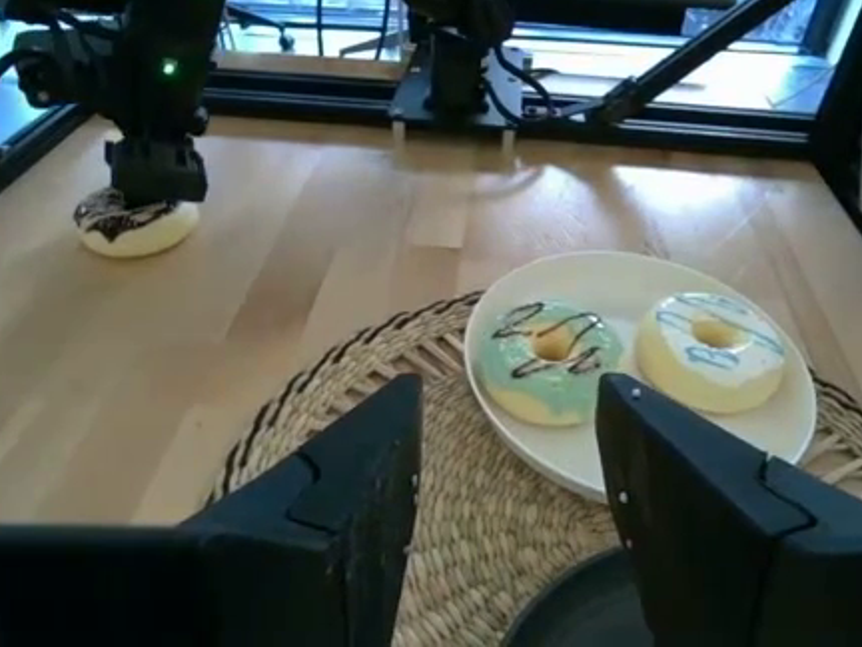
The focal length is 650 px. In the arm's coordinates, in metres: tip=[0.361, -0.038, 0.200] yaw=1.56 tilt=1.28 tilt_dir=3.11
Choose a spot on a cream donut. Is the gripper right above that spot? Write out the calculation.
Cream donut: at (709, 344)
Spot straight below the gripper: below the picture
Offset right in the picture ≈ 0.144 m
Offset up in the picture ≈ 0.205 m
Picture right, in the arm's axes = (cos(yaw), sin(yaw)) = (cos(1.56), sin(1.56)) = (0.011, 1.000)
Picture up, in the arm's axes = (-sin(yaw), cos(yaw)) = (-1.000, 0.011)
Move = offset right × picture right + offset up × picture up = 0.144 × (0.011, 1.000) + 0.205 × (-1.000, 0.011) = (-0.203, 0.146) m
New position = tip + move = (0.361, -0.038) + (-0.203, 0.146) = (0.158, 0.108) m
Distance to move = √((-0.203)² + 0.146²) = 0.250 m
Lined up (within 0.02 m)? 0.250 ≥ 0.02, so no
